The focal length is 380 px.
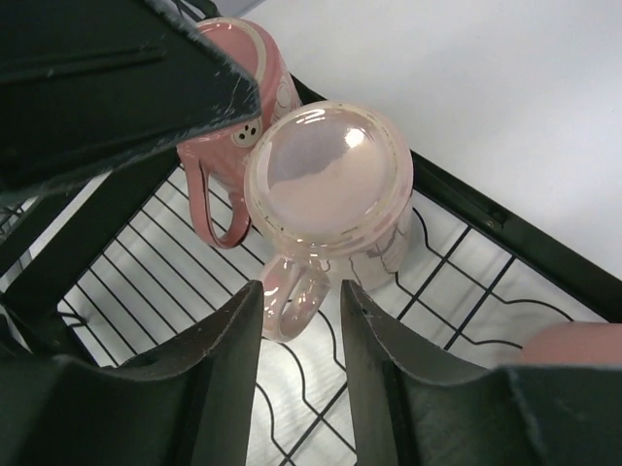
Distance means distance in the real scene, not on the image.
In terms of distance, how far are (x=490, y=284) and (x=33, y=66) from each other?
0.270 m

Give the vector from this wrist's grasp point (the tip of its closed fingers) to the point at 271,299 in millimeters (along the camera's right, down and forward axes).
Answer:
(-15, 10, 35)

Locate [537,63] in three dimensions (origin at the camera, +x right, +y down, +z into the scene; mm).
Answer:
(195, -148, 323)

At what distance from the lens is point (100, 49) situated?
91 millimetres

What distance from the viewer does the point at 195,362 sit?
0.072 metres

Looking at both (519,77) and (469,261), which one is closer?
(469,261)

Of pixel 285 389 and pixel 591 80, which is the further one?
pixel 591 80

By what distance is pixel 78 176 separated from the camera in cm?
9.1

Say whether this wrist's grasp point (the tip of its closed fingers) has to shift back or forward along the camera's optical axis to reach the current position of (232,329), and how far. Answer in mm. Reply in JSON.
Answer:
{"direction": "back", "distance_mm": 55}

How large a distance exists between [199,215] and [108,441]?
222 mm

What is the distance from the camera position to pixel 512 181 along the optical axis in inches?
11.82

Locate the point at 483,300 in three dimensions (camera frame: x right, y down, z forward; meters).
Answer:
(0.119, 0.044, 0.261)

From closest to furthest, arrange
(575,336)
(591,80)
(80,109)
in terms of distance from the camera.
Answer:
(80,109), (575,336), (591,80)

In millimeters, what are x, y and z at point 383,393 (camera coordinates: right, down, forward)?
(14, 30, 72)

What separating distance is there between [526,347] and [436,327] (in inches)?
2.21

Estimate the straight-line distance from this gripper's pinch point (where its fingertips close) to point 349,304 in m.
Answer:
0.031

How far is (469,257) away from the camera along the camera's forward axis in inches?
10.73

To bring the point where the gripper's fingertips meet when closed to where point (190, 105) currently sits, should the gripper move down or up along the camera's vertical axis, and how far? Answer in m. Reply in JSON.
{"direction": "up", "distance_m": 0.058}

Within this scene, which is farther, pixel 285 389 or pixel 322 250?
pixel 285 389

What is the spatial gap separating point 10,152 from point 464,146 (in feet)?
1.016

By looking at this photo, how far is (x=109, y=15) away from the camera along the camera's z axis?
0.090 meters

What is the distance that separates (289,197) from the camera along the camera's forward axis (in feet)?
0.600

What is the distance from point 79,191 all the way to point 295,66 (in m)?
0.235

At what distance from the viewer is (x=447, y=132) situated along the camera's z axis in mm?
324

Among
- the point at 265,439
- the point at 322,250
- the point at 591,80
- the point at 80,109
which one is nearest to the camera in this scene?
the point at 80,109

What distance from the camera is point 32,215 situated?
242mm

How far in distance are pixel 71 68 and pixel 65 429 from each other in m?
0.086
